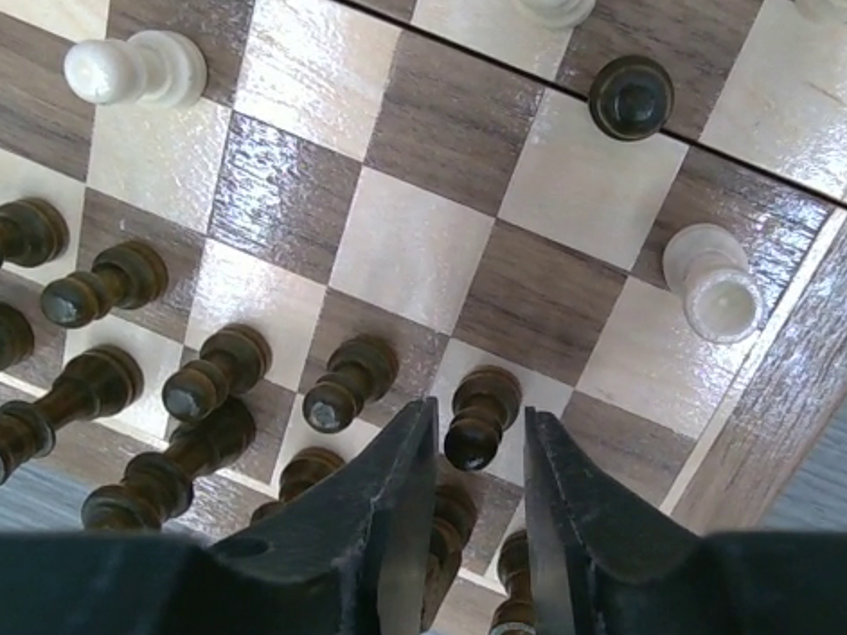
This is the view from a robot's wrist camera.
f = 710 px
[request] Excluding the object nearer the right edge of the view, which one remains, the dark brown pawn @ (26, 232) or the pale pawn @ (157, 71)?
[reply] The dark brown pawn
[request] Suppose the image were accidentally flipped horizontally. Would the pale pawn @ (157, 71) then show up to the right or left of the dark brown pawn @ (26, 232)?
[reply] Left
